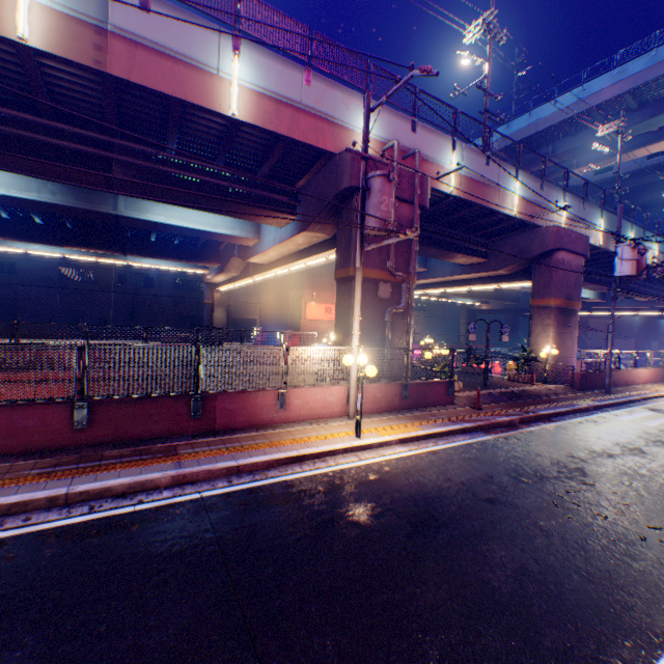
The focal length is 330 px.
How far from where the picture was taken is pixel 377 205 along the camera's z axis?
30.0ft

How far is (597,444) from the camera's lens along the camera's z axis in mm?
9820

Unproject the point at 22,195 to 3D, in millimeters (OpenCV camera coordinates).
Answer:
(-13723, -6045, 14711)

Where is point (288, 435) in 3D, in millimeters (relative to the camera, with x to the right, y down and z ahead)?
(-1121, 2687, 8641)

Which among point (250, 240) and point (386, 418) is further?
point (250, 240)

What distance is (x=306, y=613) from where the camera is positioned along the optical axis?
3.60 metres

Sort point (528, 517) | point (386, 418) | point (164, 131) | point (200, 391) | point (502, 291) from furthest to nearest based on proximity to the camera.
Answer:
point (502, 291)
point (164, 131)
point (386, 418)
point (200, 391)
point (528, 517)

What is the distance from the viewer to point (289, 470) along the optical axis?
23.1 feet

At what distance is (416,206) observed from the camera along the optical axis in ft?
43.3

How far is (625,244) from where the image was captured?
16.5 metres

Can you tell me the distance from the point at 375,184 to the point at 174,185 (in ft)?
27.3

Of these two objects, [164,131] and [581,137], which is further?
[581,137]

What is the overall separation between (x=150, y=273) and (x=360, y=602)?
5100 centimetres

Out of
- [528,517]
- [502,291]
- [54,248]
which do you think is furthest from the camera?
[502,291]

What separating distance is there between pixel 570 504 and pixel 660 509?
1670mm

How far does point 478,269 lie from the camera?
75.4 ft

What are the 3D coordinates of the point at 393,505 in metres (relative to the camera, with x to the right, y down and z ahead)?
(1.09, 3.07, 5.87)

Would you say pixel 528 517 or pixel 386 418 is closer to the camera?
pixel 528 517

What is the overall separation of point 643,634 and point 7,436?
33.7 feet

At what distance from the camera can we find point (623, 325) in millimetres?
49625

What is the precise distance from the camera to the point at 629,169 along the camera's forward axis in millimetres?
41375

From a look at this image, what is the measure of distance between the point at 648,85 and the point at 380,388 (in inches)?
1513

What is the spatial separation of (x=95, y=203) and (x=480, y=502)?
773 inches
